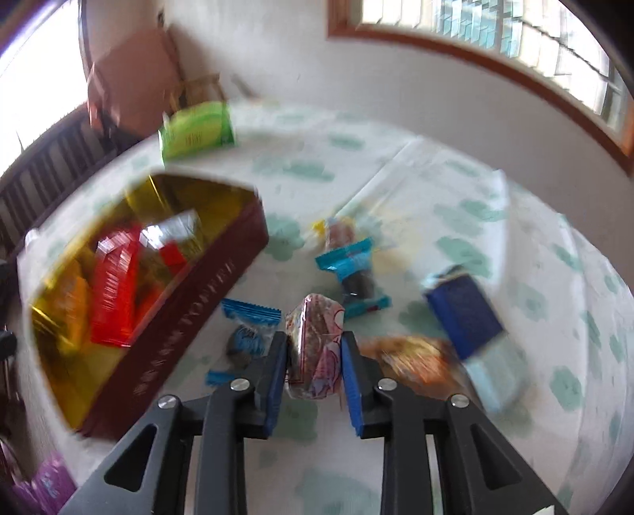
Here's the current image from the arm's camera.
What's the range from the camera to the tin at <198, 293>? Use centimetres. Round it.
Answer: 15 centimetres
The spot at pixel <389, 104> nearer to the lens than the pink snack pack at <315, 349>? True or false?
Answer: False
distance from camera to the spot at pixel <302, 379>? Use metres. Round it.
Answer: 0.10 metres
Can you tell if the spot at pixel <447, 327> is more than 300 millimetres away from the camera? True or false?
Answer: False
